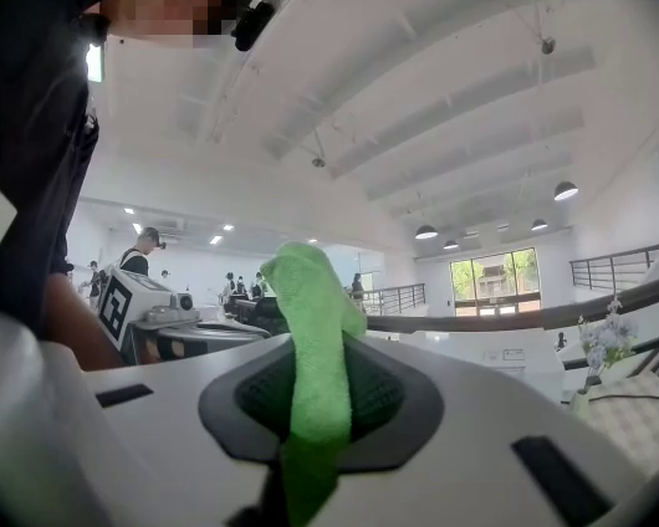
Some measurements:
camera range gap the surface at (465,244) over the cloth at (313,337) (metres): 5.09
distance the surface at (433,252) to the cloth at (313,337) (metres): 6.69
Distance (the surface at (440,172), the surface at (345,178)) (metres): 2.14
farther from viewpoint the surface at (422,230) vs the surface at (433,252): surface at (433,252)
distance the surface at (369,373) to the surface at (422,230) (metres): 4.25
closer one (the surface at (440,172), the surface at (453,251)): surface at (440,172)
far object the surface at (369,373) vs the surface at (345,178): surface at (345,178)
